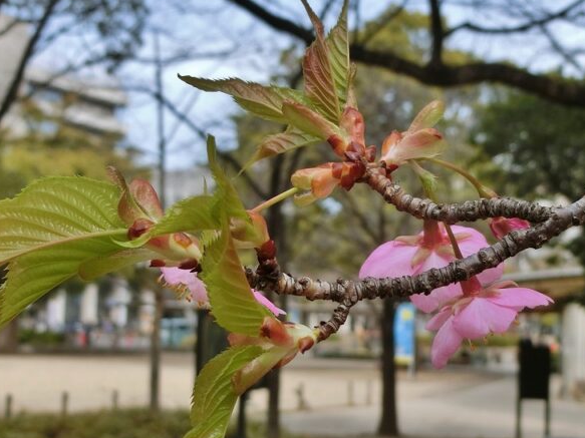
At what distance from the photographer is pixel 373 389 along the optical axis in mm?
19075

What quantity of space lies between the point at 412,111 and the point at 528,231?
10906 mm

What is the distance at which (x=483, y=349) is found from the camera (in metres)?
30.0

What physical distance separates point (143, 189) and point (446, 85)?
4808mm

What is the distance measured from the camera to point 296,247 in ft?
49.1

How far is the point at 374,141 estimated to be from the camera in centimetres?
1129

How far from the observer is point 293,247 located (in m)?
14.7

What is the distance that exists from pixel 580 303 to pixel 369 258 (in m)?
10.5

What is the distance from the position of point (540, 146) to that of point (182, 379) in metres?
12.7

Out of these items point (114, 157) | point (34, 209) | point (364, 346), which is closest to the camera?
point (34, 209)

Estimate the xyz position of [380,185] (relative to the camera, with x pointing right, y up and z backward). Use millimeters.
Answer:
(60, 23, -574)

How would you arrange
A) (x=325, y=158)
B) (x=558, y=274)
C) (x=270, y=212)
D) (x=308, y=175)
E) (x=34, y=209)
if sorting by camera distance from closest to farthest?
(x=34, y=209), (x=308, y=175), (x=270, y=212), (x=325, y=158), (x=558, y=274)

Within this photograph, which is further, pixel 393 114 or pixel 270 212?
pixel 393 114

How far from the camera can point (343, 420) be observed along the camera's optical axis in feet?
44.8

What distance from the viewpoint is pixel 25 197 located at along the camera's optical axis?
43 centimetres

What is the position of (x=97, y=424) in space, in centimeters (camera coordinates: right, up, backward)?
(-238, -252, -1026)

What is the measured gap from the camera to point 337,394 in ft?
59.2

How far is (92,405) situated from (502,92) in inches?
327

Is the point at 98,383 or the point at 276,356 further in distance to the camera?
the point at 98,383

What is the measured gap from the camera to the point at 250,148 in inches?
395

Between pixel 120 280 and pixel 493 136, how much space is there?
9788 millimetres

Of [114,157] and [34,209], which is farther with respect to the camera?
[114,157]

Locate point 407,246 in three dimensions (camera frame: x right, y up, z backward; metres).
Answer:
(0.09, -0.02, -0.65)
